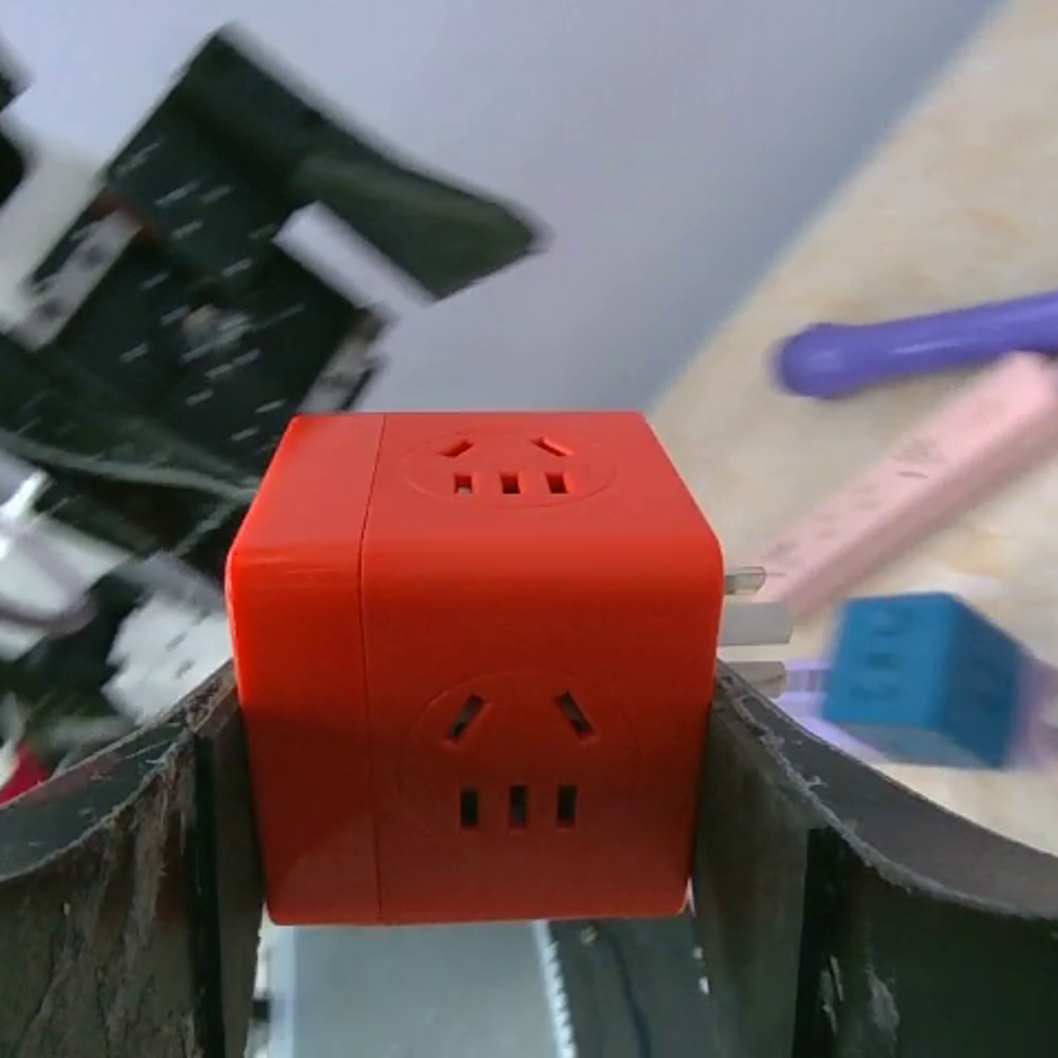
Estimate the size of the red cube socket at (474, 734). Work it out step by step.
Physical size ≈ 7.3 cm
Opposite edges: (474, 413), (474, 920)
Size in pixels = 920 - 413 = 507 px
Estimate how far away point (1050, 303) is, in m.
0.485
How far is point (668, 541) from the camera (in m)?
0.113
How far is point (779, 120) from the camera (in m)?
0.743
